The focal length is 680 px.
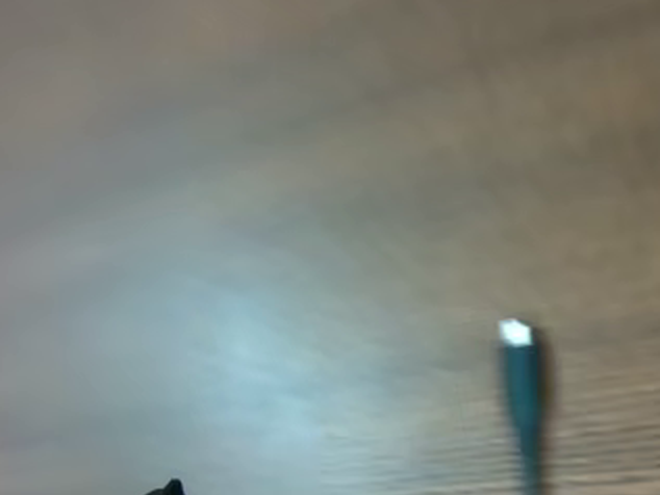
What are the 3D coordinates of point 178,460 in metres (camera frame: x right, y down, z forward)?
(-0.058, 0.083, 0.273)

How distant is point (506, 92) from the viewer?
0.237 metres

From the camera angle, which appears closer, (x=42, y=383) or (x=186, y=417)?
(x=186, y=417)

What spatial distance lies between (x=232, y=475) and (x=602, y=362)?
0.143 metres

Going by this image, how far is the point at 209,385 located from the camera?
0.274 meters

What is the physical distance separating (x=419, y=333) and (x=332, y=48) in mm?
126

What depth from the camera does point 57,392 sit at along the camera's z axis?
0.317m

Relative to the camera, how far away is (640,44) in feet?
0.704

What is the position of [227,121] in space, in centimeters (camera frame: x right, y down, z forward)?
(-4.2, -5.4, 30.4)

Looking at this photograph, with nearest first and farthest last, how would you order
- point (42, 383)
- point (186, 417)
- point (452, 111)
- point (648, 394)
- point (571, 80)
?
point (648, 394)
point (571, 80)
point (452, 111)
point (186, 417)
point (42, 383)

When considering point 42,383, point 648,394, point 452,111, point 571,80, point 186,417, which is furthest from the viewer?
point 42,383

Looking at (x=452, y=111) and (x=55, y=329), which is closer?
(x=452, y=111)

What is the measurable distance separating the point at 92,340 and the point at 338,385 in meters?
0.127

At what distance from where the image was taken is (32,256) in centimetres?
34.9

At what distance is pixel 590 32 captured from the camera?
8.87 inches

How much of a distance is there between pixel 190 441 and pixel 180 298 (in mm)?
59

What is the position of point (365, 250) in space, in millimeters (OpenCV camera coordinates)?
(14, 1, 251)

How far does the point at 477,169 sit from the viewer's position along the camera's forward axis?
0.235 m

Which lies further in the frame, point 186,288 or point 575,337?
point 186,288

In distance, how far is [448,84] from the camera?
250mm

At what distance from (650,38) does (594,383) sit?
11.6cm

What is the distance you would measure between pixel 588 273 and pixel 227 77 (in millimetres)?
183

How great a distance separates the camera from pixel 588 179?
21.3 cm
